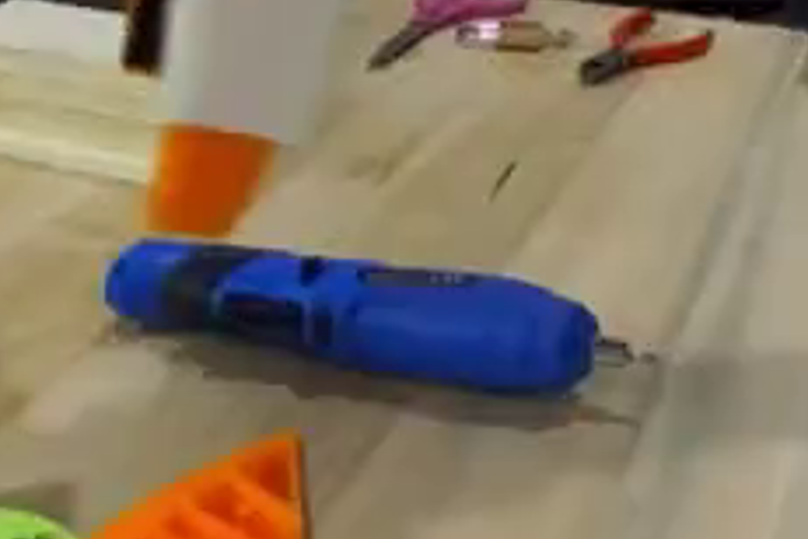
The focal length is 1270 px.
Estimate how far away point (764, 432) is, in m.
0.497
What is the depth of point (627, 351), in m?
0.543
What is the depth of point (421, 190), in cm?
68.3
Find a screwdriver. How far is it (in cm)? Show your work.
Position in the image: (466, 330)
Edge pixels: (110, 279), (629, 353)
Apparent size = sqrt((629 - 110)^2 + (353 - 279)^2) = 524 px
Real size: about 22.3 cm
Depth = focal length * real size / apparent size = 1270 * 22.3 / 524 = 54.0 cm
